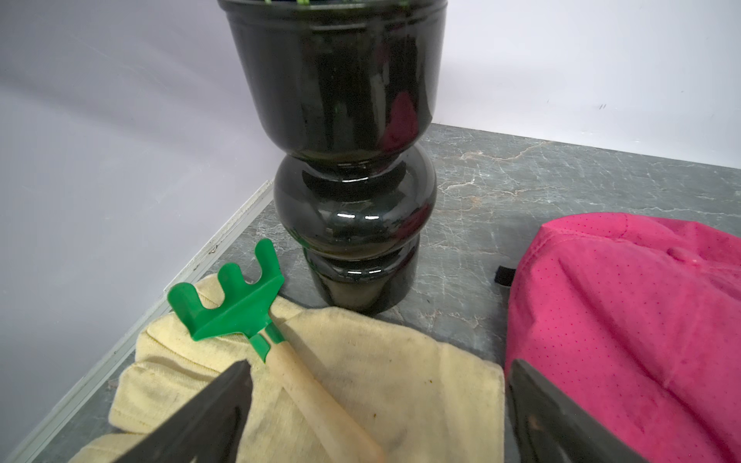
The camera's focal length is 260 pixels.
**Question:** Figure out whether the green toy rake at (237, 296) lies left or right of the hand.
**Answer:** left

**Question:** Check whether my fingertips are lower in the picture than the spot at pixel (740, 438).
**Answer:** no

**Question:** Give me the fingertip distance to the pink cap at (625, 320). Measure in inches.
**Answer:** 5.7 in

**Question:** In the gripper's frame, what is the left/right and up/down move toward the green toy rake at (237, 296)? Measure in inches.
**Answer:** 4.2 in left / 1.9 in down

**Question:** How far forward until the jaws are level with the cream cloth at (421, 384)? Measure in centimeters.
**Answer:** 4.5 cm

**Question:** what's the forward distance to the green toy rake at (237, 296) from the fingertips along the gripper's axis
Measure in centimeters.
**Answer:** 9.6 cm

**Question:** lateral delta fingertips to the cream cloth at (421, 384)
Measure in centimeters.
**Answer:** 3.1 cm right

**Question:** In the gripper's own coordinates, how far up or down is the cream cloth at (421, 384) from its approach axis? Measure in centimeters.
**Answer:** 7.2 cm down

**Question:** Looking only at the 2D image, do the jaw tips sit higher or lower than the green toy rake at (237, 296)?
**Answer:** lower

